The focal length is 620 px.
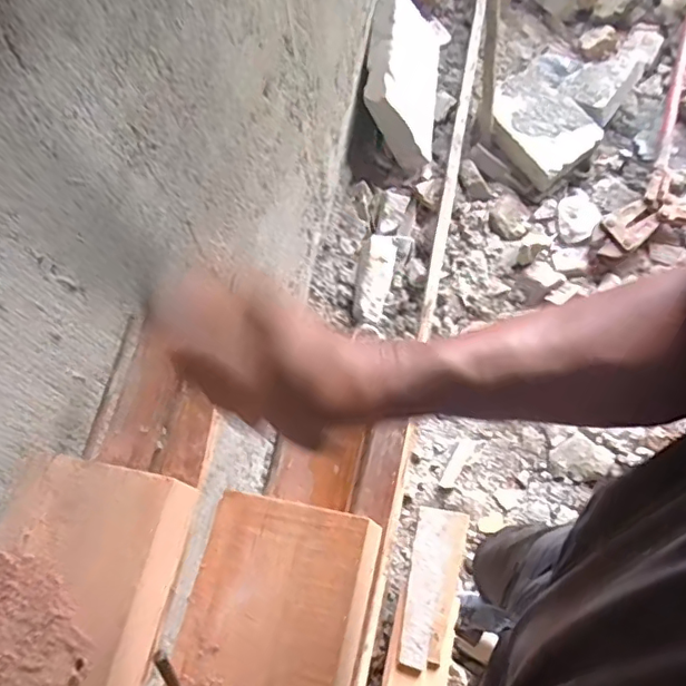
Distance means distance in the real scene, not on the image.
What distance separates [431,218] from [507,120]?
0.311m

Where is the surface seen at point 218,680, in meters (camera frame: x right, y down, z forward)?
(-0.077, 0.209, 0.382)

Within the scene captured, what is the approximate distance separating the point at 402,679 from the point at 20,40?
1.066 m

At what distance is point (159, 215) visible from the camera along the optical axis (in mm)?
628

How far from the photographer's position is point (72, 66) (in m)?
0.461

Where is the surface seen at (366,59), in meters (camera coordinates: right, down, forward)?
(0.058, -0.669, 1.488)

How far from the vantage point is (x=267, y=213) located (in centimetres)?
97.4

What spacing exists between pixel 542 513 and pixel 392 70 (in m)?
1.030

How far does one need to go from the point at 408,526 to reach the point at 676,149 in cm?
109.5

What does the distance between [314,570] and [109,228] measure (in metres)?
0.336

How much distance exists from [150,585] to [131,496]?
0.057 metres

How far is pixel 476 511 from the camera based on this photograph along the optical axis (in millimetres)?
1251

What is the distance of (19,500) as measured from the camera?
415 mm

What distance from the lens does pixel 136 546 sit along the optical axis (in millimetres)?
389

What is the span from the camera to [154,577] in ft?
1.268

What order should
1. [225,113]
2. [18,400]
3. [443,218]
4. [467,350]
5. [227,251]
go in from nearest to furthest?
[467,350]
[18,400]
[225,113]
[227,251]
[443,218]

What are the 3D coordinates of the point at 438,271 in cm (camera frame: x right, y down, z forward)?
(22.3, -16.7, 144.9)

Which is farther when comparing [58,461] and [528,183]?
[528,183]

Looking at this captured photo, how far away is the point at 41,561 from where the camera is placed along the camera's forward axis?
1.289 feet

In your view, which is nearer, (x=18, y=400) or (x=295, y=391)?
(x=295, y=391)

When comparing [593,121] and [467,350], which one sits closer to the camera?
[467,350]

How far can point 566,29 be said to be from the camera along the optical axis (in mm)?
1730

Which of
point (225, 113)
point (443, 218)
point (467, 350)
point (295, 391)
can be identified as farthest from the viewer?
point (443, 218)
